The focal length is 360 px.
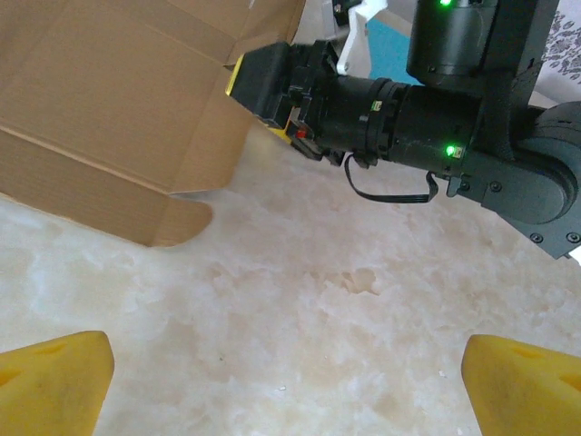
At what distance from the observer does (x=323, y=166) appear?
1.264ft

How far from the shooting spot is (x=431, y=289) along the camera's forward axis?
394mm

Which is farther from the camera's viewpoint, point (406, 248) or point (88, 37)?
point (406, 248)

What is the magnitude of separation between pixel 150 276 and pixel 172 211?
57 millimetres

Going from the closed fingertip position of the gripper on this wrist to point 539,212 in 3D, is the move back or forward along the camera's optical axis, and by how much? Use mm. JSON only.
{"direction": "forward", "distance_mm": 93}

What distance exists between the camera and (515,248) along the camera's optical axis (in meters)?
0.48

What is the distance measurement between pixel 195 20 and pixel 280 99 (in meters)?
0.19

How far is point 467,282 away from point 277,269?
247mm

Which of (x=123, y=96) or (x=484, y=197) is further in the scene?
(x=123, y=96)

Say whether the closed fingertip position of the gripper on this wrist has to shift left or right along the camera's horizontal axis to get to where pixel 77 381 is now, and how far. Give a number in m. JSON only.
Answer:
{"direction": "left", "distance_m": 0.048}

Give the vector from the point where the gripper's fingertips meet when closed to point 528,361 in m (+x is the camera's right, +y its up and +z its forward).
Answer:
(0.050, 0.005, -0.020)

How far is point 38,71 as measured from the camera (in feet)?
0.95

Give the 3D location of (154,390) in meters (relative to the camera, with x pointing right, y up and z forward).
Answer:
(-0.092, -0.120, 0.252)

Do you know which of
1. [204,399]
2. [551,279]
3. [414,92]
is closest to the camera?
[414,92]

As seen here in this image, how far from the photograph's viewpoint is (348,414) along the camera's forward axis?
306 mm

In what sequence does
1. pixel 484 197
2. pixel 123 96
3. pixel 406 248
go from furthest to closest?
pixel 406 248
pixel 123 96
pixel 484 197

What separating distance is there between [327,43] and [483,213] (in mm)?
354

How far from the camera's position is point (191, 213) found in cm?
30.4

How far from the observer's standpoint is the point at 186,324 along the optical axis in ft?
0.90

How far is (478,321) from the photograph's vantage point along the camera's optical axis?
1.344ft

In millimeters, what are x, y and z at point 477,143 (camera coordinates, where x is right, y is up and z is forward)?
(110, 44, 202)

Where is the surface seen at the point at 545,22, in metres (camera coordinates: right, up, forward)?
(0.137, 0.104, 0.186)

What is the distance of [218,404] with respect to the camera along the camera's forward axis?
266 millimetres

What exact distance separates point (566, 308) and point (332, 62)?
487 mm

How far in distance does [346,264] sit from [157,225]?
0.598 feet

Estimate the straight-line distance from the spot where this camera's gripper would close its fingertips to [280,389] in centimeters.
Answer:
22.1

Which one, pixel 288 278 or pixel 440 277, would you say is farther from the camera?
pixel 440 277
